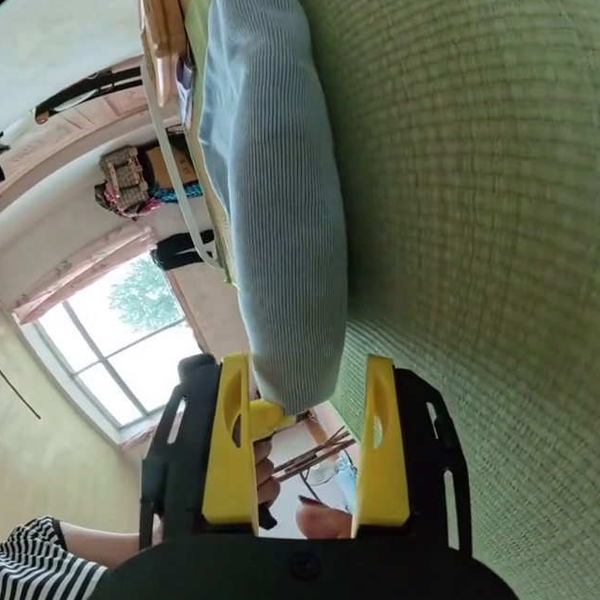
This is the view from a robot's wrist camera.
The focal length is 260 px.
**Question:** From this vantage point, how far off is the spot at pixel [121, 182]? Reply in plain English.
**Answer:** Roughly 1.91 m from the viewpoint.

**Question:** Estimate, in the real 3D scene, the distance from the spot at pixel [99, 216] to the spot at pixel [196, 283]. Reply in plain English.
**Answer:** Estimated: 1.47 m.

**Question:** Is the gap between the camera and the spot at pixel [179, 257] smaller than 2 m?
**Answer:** no

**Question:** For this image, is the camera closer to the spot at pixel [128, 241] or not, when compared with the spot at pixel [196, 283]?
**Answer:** yes

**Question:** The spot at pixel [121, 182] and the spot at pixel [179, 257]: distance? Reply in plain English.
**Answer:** Somewhere around 1.18 m.

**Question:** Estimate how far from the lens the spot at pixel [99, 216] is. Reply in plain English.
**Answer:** The depth is 2.52 m.

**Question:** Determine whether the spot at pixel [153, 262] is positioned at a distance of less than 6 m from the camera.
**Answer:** yes

